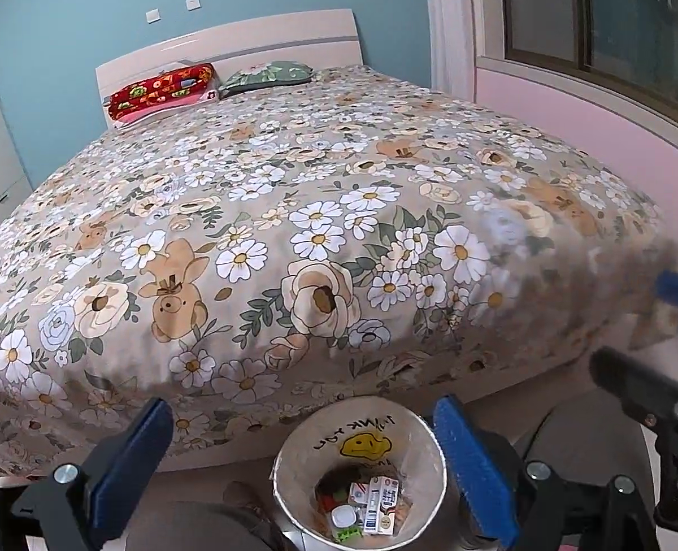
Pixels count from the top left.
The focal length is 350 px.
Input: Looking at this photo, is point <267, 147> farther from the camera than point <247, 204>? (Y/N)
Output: Y.
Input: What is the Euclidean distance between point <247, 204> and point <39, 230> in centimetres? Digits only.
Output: 62.3
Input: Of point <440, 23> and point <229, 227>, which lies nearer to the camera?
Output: point <229, 227>
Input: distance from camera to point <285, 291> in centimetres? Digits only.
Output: 37.7
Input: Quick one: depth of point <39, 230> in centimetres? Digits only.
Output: 63.2
